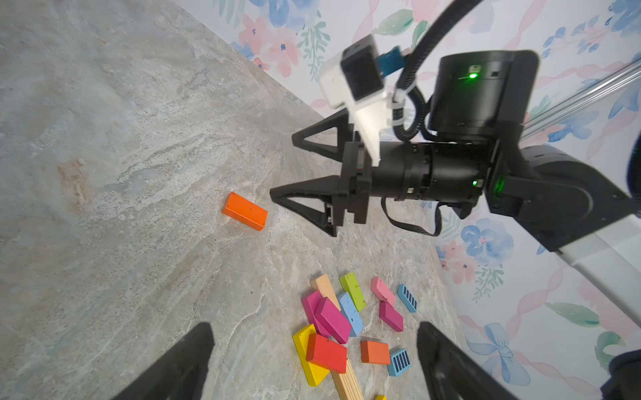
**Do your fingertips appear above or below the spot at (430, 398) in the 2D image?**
Above

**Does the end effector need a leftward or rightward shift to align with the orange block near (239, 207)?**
Left

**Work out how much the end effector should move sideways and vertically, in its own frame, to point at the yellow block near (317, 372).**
0.2 centimetres right / 22.4 centimetres down

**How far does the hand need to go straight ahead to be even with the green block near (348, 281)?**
23.9 centimetres

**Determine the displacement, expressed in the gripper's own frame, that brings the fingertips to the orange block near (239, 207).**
10.7 centimetres left / 5.8 centimetres down / 21.5 centimetres forward

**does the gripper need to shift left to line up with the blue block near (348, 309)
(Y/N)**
N

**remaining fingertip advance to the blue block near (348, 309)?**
19.8 centimetres

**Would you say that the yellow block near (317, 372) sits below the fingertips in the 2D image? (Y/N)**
Y

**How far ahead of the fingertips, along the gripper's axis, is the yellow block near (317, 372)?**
10.3 centimetres

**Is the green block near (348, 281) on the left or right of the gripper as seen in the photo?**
Right

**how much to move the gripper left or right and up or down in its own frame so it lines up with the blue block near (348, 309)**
5.5 centimetres right / 22.9 centimetres down

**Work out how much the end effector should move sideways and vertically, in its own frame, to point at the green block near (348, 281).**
5.9 centimetres right / 21.0 centimetres down

